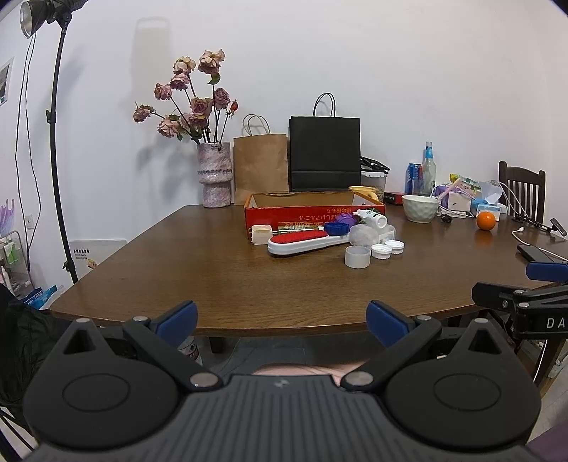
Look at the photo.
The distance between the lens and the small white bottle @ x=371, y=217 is 515 millimeters.
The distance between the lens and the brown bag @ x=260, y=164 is 962 millimeters.
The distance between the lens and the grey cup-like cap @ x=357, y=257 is 435 millimeters.
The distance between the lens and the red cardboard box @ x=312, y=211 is 592 millimeters.
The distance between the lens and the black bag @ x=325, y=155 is 907 millimeters.
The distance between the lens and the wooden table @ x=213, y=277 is 420 millimeters.
